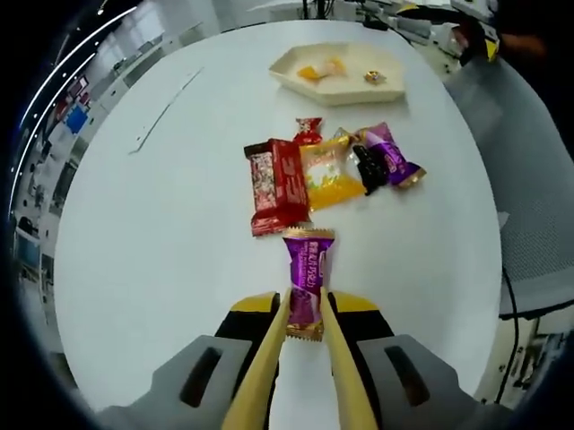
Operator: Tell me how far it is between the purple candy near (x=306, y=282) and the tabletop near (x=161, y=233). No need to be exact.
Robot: Straight-line distance, the purple candy near (x=306, y=282) to the tabletop near (x=161, y=233): 0.17 meters.
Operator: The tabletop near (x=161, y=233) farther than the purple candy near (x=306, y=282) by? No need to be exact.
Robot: The distance from the camera to the tabletop near (x=161, y=233) exceeds that to the purple candy near (x=306, y=282) by 0.04 meters.
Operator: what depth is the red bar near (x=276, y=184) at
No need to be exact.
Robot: In this image, the depth of the red bar near (x=276, y=184) is roughly 0.16 meters.
